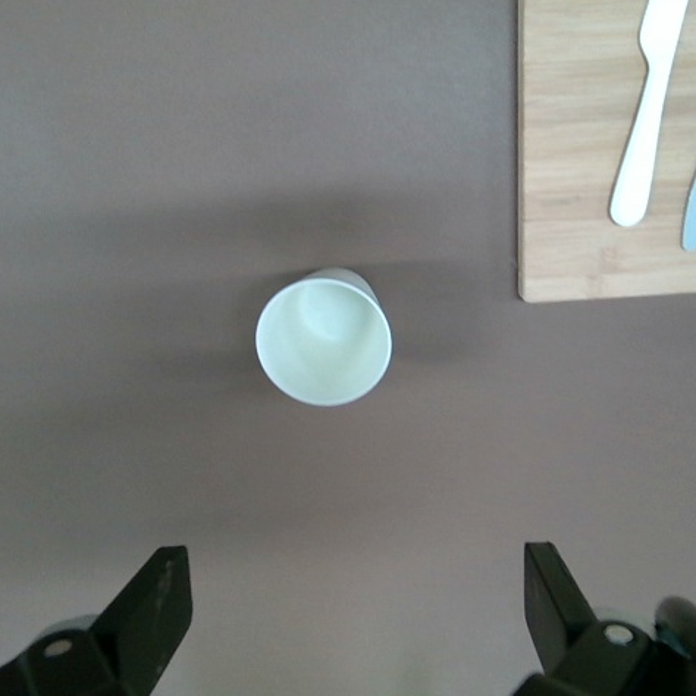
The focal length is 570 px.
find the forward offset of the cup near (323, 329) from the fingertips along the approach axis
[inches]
9.4in.
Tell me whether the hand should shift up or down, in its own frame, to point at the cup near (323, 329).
Up.
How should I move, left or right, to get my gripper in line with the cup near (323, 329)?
Left.
